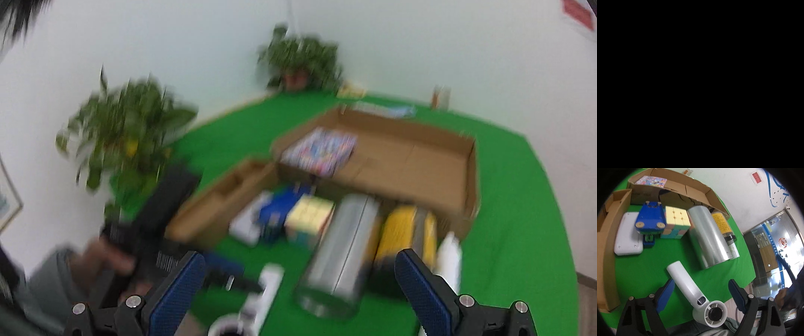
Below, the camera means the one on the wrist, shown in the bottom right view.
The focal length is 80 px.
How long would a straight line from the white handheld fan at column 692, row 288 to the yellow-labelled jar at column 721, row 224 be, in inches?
8.2
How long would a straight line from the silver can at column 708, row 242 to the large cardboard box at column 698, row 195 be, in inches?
16.2
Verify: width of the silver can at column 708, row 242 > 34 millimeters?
yes
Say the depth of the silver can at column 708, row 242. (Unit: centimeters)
17.8
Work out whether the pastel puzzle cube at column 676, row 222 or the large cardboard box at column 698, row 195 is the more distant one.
large cardboard box
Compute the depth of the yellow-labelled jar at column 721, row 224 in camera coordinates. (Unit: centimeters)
24.1
